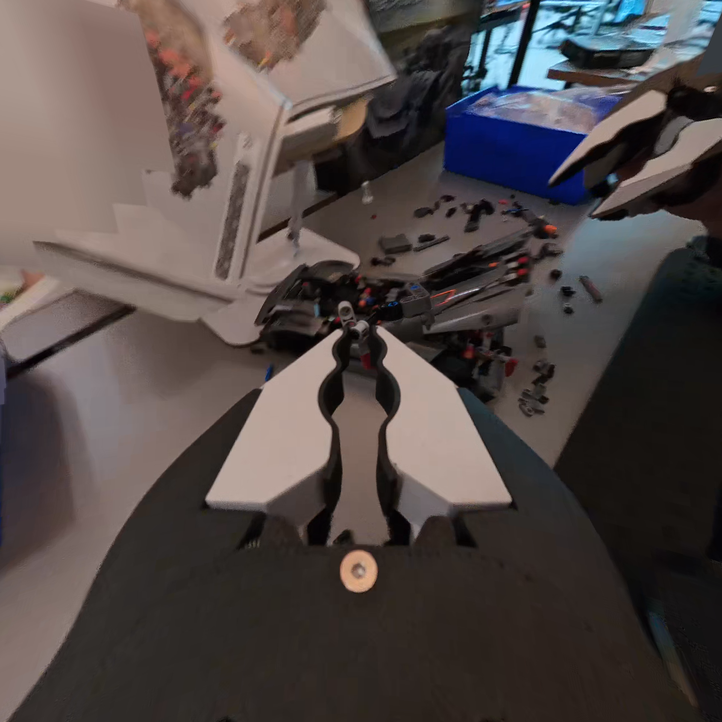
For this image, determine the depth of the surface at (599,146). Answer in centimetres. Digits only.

25.8

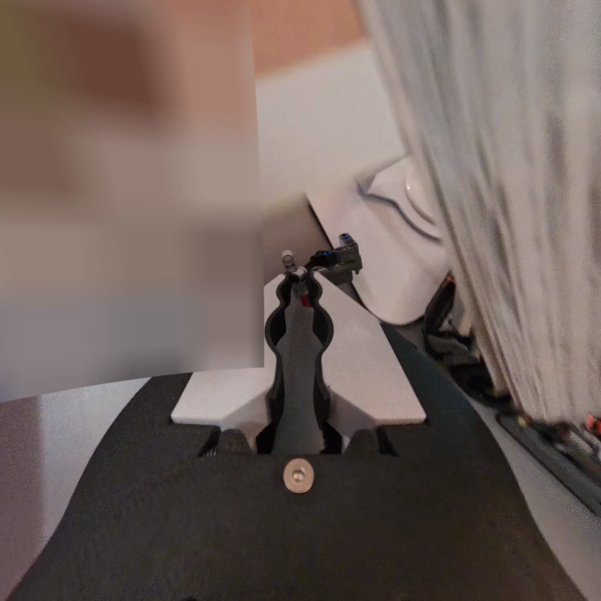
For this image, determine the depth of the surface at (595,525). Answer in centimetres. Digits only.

17.9

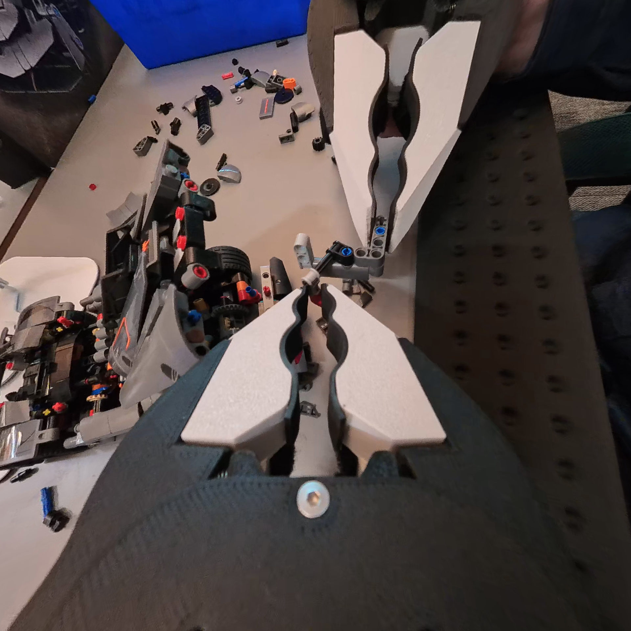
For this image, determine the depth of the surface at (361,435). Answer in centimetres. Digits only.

6.7

